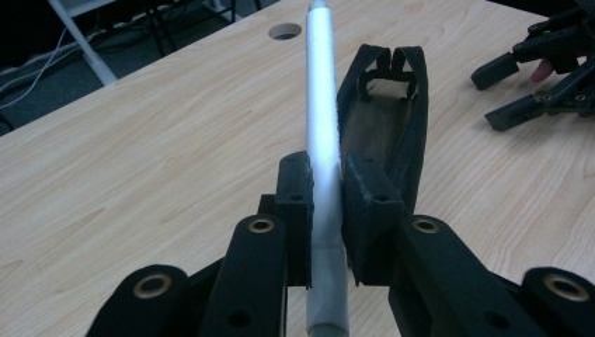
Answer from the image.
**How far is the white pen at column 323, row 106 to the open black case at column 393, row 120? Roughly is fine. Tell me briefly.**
Roughly 22 cm in a straight line.

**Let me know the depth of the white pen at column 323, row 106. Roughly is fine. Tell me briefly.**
Around 12 cm.

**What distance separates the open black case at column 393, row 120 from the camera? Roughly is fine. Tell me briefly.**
Somewhere near 31 cm.

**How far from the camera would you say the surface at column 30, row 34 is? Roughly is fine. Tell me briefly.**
I'd say 156 cm.

